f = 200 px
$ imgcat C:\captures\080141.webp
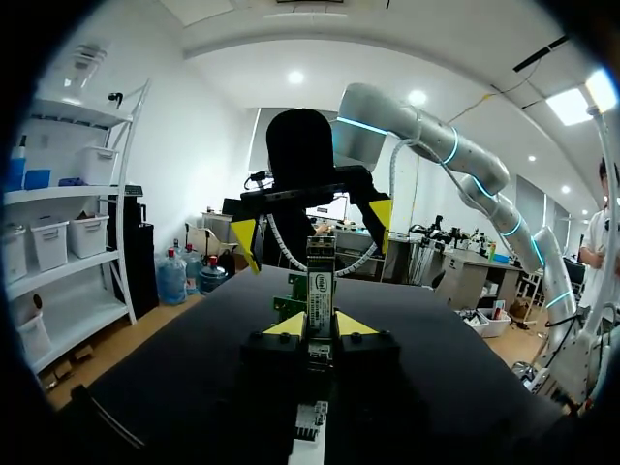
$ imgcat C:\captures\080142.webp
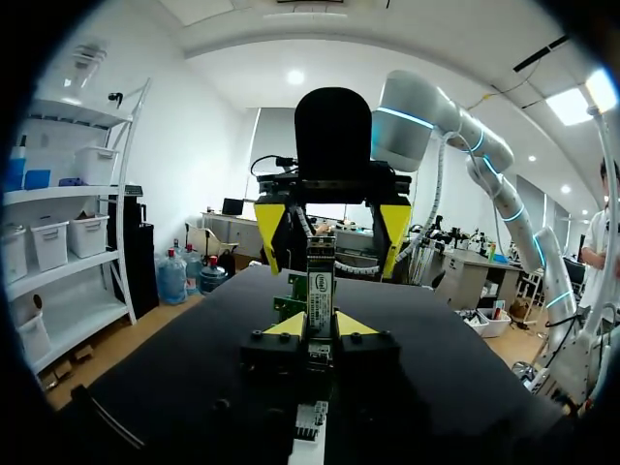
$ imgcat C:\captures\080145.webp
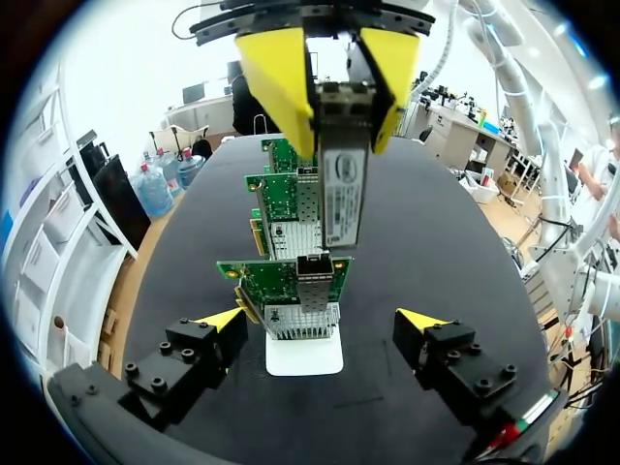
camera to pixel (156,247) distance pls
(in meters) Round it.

0.3 meters.

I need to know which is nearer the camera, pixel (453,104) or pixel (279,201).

Pixel (279,201).

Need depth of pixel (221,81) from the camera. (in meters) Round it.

2.0 meters.

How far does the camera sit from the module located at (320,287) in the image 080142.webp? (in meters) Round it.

0.1 meters.

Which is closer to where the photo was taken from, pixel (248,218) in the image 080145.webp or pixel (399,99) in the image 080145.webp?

Pixel (399,99) in the image 080145.webp.

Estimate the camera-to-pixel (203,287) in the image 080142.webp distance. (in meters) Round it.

1.5 meters.

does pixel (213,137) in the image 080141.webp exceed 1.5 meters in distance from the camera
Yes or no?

Yes.

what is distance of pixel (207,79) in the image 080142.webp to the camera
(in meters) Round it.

1.7 meters.

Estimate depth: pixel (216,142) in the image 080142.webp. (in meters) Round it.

2.5 meters.

